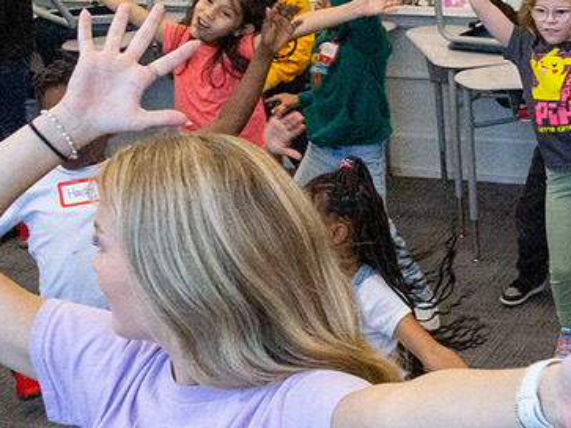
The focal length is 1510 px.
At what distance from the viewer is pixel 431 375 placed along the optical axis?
4.05ft

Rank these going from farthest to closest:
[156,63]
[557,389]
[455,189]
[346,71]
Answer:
[455,189] → [346,71] → [156,63] → [557,389]

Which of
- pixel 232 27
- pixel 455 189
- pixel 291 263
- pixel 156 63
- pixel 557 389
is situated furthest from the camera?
pixel 455 189

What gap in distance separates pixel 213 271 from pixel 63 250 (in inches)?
63.9

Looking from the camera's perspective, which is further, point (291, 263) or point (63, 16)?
point (63, 16)

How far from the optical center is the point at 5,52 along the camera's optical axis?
5472 mm

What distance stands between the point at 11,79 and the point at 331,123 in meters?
1.41

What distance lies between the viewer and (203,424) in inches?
54.6

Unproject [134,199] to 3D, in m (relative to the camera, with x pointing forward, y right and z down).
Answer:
(1.31, -0.12, -0.01)

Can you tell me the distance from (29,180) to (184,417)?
34cm

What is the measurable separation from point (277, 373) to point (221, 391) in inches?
2.6

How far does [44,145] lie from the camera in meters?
1.57

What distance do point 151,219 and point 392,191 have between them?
5.02m

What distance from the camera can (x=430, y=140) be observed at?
6.44 m

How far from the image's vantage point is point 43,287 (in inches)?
114

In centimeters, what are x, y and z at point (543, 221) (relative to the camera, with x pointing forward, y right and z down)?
(475, 81, 2)

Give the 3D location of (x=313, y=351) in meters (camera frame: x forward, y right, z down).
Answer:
(1.34, 0.03, 0.12)

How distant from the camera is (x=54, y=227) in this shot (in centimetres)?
291

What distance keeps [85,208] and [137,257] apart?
1607 mm

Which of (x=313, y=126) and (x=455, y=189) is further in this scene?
(x=455, y=189)

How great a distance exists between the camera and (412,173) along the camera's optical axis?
6.52 meters

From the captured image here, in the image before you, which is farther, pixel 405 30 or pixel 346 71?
pixel 405 30

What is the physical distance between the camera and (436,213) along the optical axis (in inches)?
230
